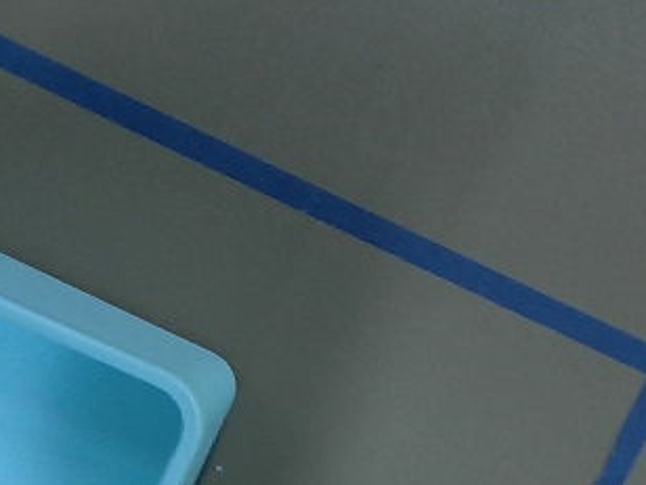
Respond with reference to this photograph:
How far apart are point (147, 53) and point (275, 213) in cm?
6.6

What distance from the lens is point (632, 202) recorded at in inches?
12.34

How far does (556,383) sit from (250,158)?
0.126 m

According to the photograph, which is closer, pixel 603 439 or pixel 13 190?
pixel 603 439

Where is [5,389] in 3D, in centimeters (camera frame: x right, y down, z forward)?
(-10.5, 4.9, 33.1)

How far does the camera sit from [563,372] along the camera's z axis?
315 millimetres

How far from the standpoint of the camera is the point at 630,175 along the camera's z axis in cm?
31.4

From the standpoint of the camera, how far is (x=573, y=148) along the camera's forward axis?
316mm

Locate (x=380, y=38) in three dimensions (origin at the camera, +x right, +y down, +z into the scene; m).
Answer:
(0.019, -0.066, 0.324)

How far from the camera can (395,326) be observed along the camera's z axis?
1.058ft

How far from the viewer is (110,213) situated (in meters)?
0.335

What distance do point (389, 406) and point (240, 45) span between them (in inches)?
5.07

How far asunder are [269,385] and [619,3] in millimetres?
170

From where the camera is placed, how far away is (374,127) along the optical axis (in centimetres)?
32.4

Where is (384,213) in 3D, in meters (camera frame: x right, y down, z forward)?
(0.021, -0.010, 0.323)

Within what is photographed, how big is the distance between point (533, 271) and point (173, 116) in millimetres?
130

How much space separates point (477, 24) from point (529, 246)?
7.4 cm

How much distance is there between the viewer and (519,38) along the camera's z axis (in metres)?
0.319

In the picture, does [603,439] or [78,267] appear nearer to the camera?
[603,439]

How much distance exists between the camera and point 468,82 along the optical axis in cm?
32.0
